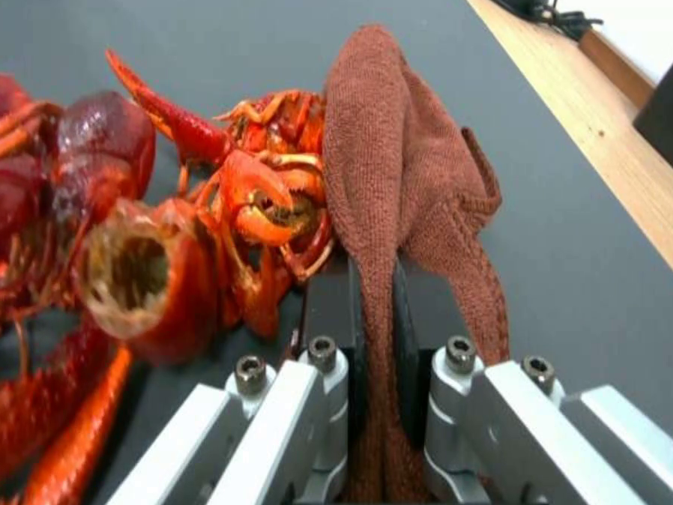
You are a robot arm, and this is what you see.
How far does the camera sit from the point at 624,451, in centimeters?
It's roughly 6.5 cm from the lens.
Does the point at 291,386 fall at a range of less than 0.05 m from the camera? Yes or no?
No.
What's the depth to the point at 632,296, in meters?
0.211 m, roughly.
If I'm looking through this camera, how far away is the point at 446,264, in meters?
0.140 m, roughly.
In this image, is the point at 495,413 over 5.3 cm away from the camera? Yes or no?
Yes.
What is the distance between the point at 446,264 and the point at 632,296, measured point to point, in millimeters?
Roughly 151 mm in a straight line.
